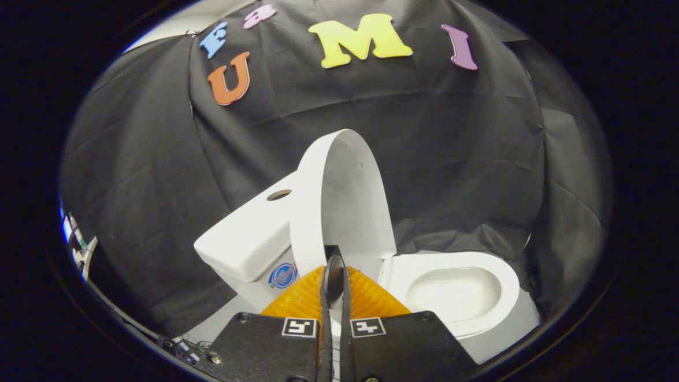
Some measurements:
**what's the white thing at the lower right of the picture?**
it's the bowl part of a white toilet.

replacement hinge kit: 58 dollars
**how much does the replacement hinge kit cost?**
58 dollars

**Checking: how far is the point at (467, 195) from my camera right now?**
870 mm

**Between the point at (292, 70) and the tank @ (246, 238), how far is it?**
884 mm

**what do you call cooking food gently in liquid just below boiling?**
simmering

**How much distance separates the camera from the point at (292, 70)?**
687 mm

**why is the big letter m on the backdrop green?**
the letter m is actually yellow, not green.

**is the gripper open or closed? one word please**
closed

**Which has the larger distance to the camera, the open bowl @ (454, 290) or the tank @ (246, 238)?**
The open bowl

